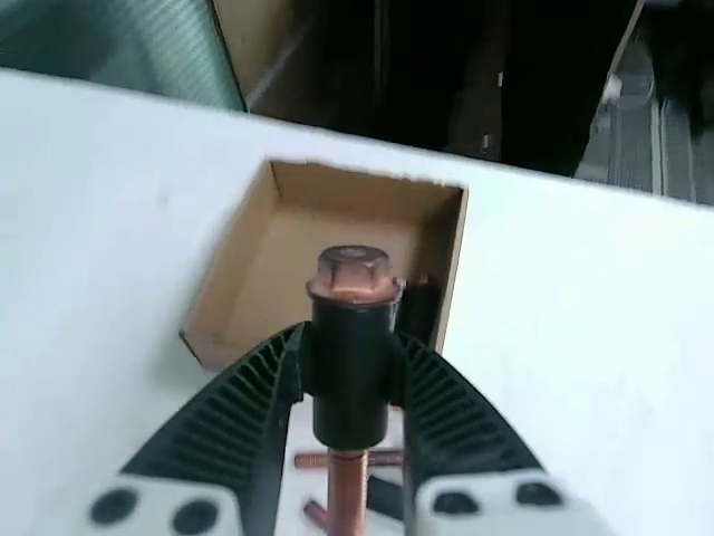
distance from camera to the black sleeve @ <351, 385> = 12.6cm
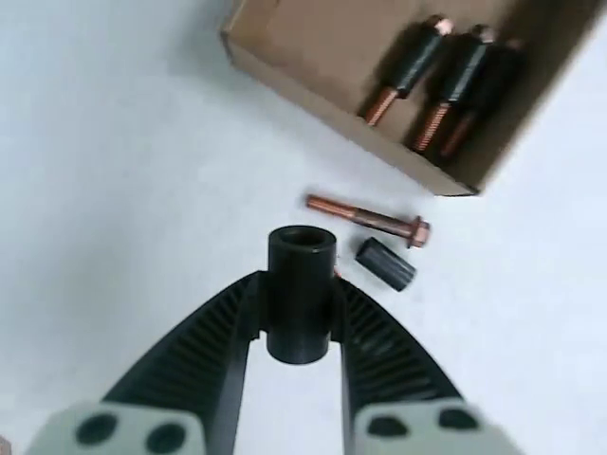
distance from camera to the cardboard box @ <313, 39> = 25.0cm
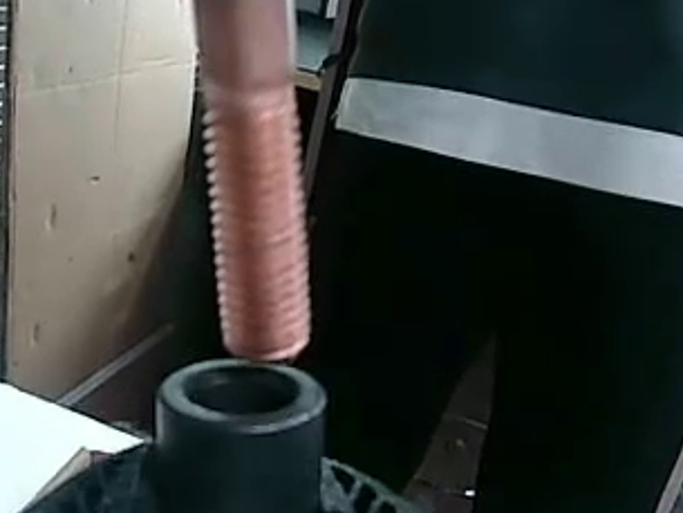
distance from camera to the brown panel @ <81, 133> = 130.3cm
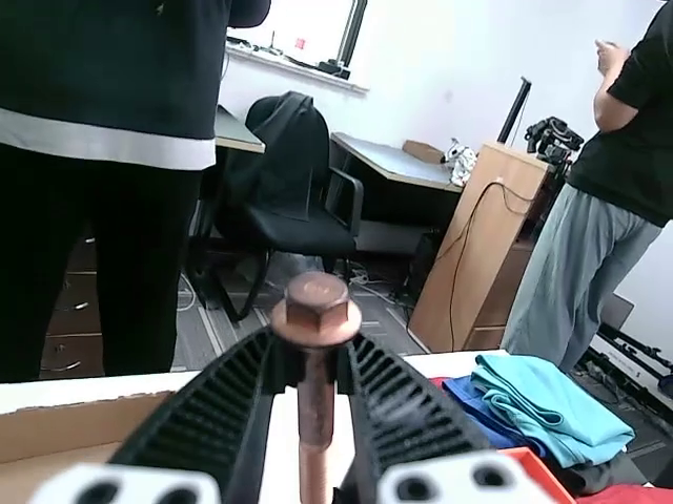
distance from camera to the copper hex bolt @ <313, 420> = 13.3cm
